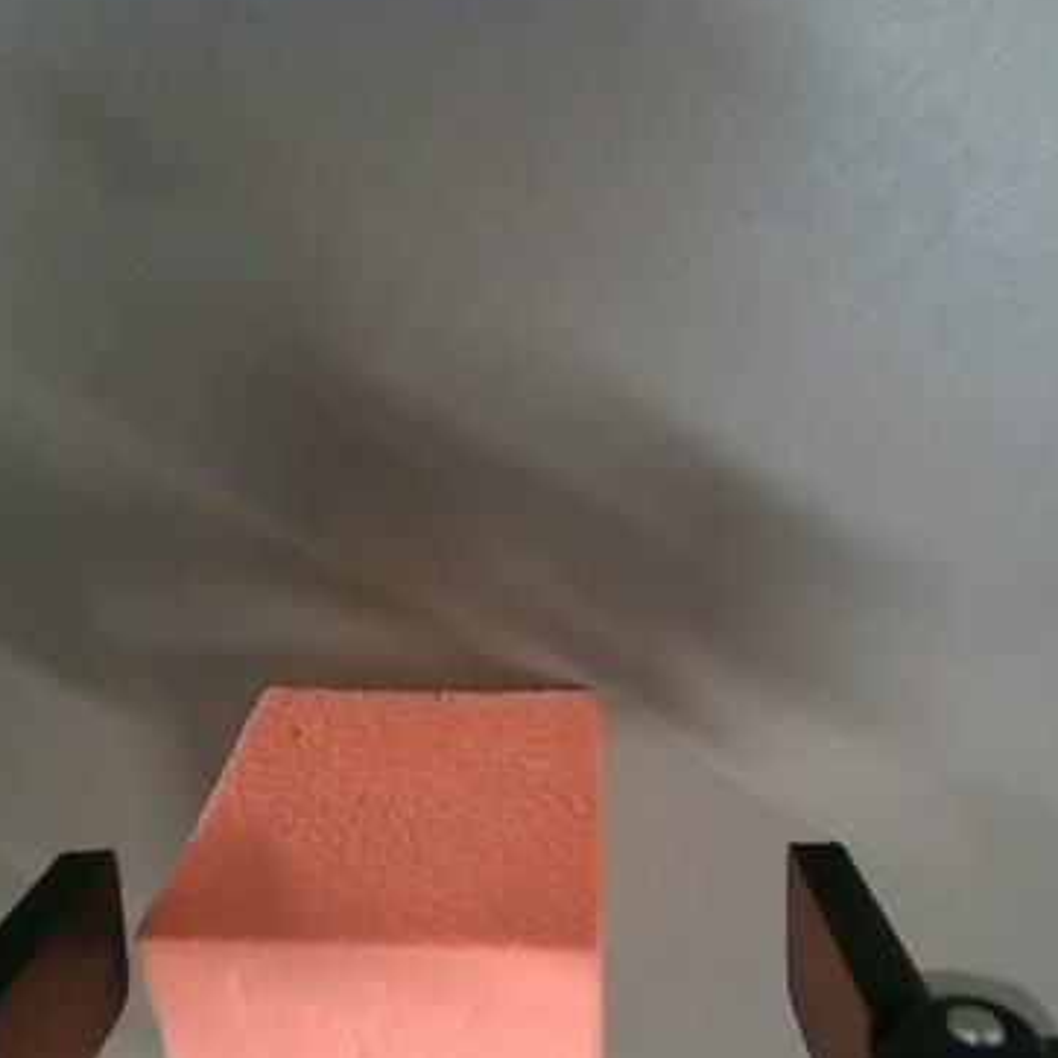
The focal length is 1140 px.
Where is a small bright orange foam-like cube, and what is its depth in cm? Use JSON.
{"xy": [366, 942], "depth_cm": 13.2}
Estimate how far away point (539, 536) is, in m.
0.178
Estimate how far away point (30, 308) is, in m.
0.170
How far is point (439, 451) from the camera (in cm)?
17.4
